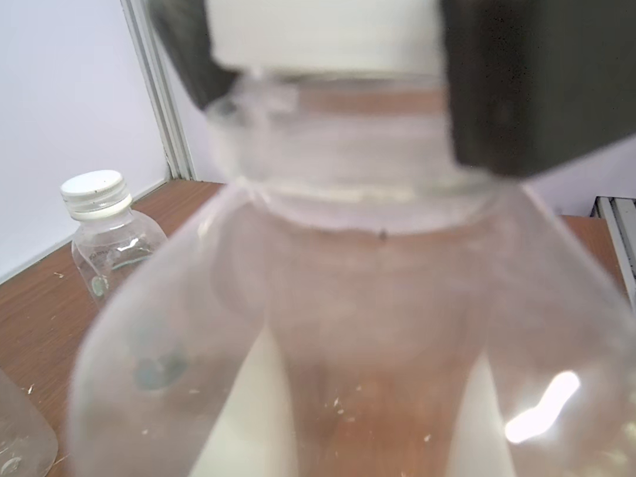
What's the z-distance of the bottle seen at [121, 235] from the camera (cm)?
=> 27
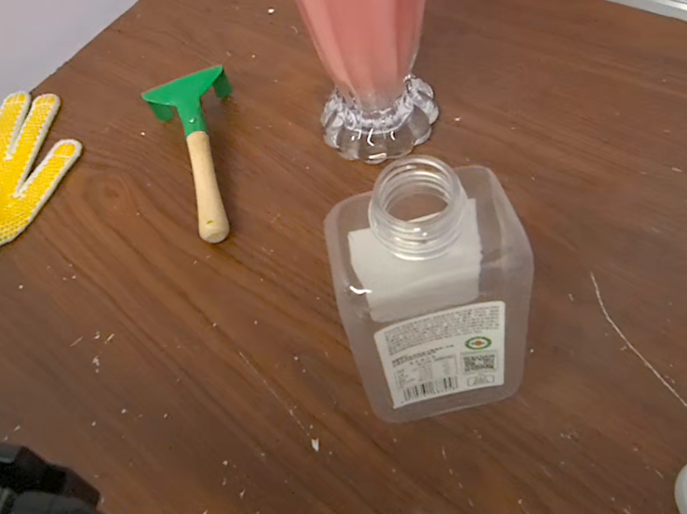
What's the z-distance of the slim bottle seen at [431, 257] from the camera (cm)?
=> 27
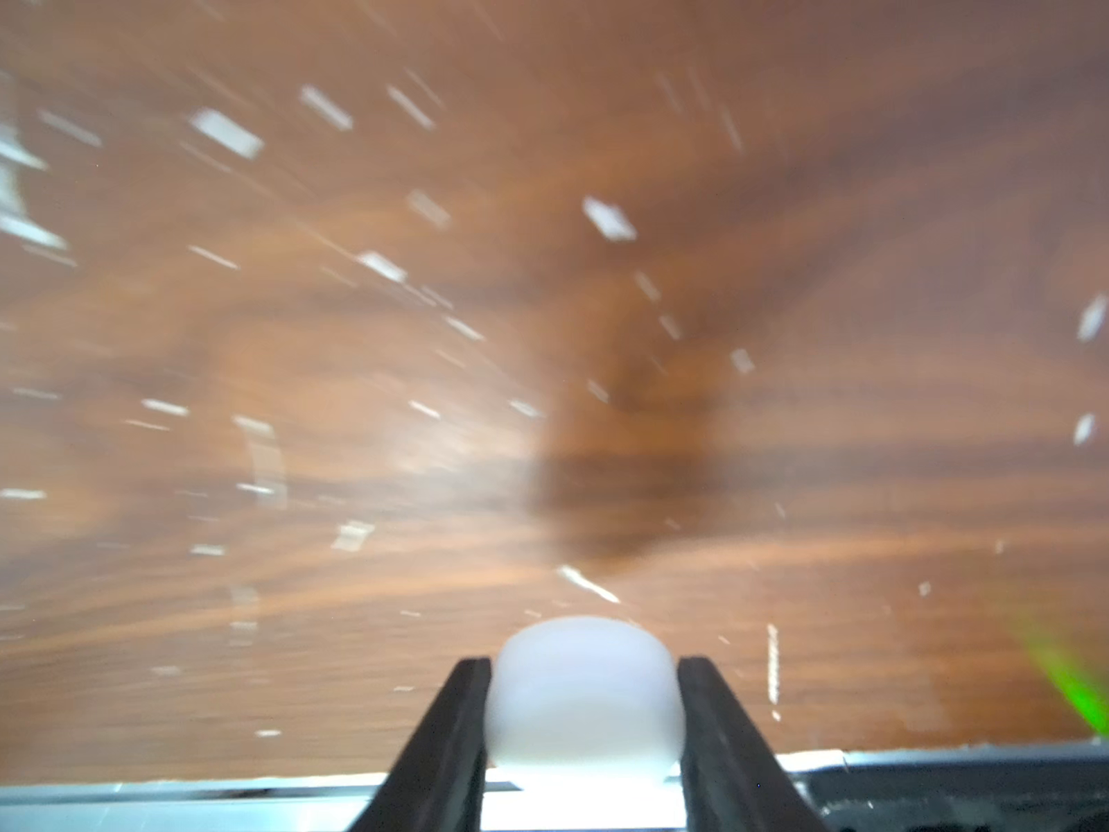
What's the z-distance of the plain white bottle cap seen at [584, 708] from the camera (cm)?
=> 8
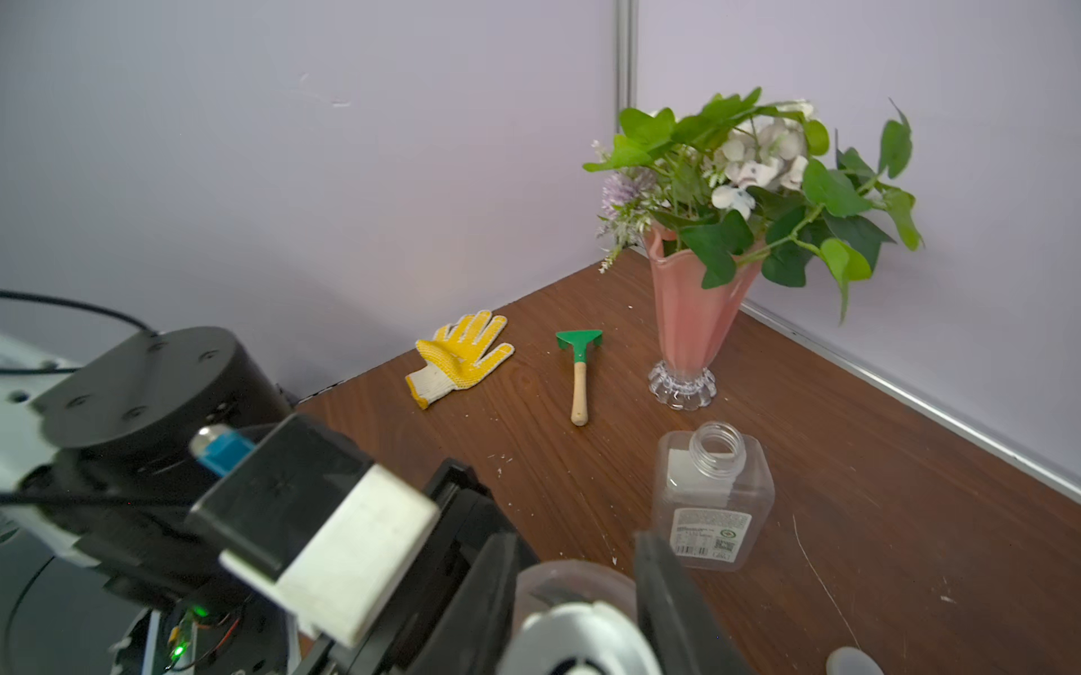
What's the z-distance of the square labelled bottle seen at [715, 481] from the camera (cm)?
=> 29
